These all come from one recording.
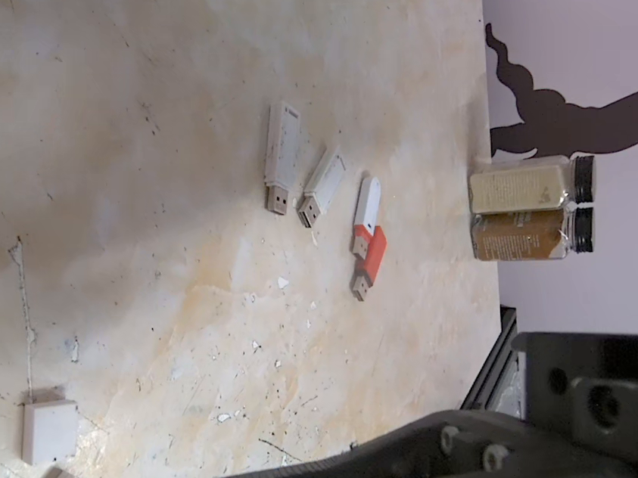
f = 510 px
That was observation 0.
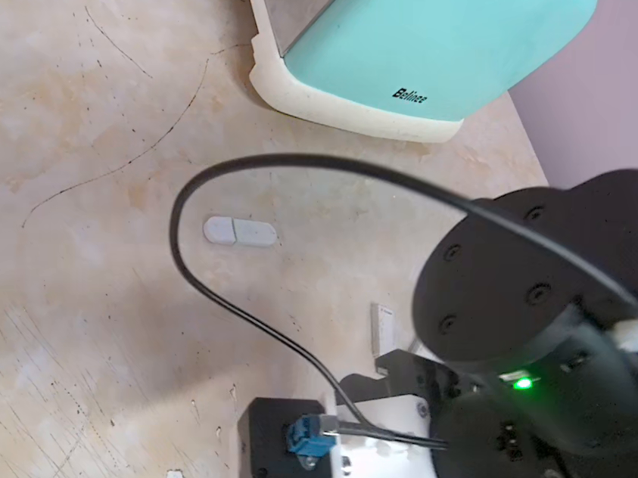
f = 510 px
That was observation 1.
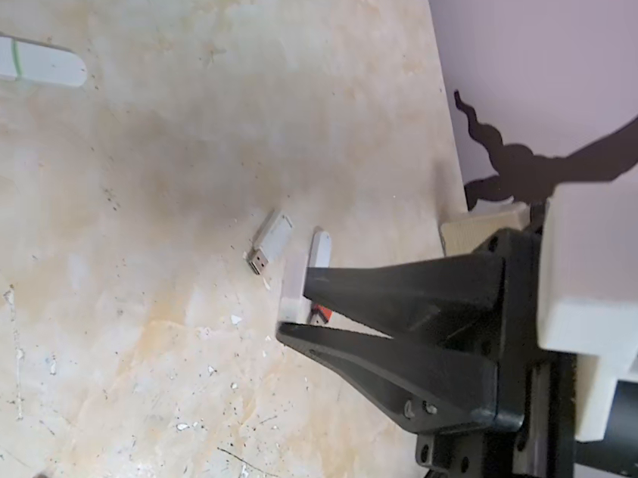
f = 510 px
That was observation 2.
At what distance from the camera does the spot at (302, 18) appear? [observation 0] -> 30.5 centimetres, roughly.
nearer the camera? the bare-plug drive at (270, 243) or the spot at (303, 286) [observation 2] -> The spot at (303, 286) is closer to the camera.
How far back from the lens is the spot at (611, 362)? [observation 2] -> About 14.3 centimetres from the camera.
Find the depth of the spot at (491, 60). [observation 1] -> 48.4 centimetres from the camera.
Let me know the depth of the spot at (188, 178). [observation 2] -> It's 31.9 centimetres away.
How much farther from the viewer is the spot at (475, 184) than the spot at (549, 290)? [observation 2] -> Around 66.1 centimetres, I think.
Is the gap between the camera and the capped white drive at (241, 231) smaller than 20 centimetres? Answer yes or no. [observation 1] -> No.
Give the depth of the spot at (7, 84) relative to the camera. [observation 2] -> It's 22.8 centimetres away.
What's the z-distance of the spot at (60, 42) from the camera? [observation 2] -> That's 25.6 centimetres.
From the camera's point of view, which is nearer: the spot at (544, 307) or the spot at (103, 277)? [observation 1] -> It's the spot at (544, 307).
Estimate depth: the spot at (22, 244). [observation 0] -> It's 14.8 centimetres away.
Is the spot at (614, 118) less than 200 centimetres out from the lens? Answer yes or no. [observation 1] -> Yes.
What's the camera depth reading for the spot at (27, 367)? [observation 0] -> Roughly 14.7 centimetres.
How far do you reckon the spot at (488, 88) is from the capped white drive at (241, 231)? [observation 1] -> The distance is about 29.5 centimetres.
